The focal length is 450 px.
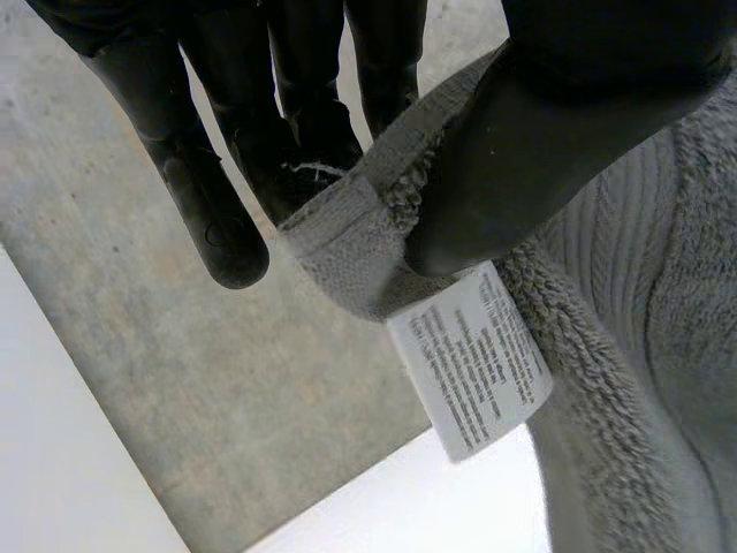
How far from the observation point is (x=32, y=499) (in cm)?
42.7

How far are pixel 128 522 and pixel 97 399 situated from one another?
0.580 feet

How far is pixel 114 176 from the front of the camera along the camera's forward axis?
2.100 feet

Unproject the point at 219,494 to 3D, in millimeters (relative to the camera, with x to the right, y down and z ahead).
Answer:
(-218, 311, 651)

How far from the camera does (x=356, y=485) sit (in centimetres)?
65.9

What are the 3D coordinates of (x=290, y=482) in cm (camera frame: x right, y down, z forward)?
(-11.7, 30.0, 66.9)

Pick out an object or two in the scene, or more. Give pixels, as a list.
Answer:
- white care label (470, 364)

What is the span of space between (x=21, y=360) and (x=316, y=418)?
0.379m

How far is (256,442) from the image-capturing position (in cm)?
66.3

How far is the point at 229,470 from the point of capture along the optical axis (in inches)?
25.78

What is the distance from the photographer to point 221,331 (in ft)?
2.166

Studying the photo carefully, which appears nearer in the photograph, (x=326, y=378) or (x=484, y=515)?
(x=484, y=515)

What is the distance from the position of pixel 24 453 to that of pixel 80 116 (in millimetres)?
450

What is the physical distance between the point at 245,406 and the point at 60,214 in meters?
0.375

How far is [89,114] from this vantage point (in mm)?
636

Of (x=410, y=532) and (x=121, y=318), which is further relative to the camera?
(x=121, y=318)

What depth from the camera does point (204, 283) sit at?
65.8 cm
